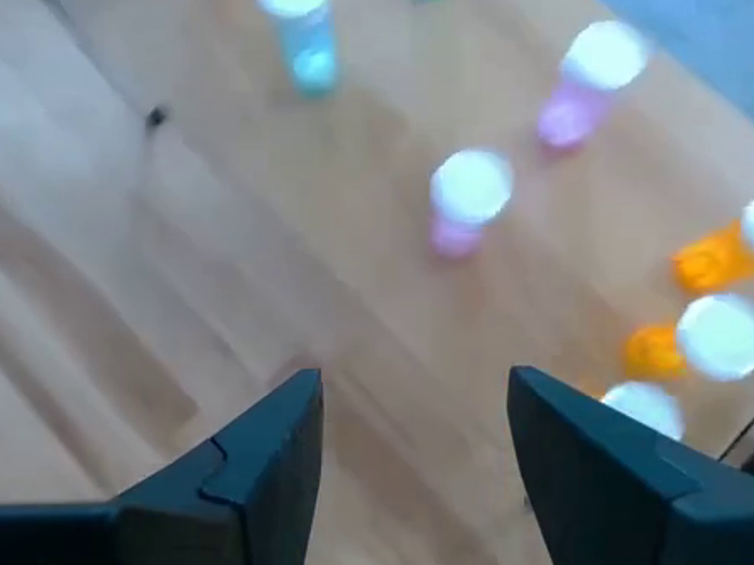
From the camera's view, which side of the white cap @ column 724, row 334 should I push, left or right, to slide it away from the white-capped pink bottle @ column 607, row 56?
left
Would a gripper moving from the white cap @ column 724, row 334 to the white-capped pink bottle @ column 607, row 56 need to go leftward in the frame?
yes
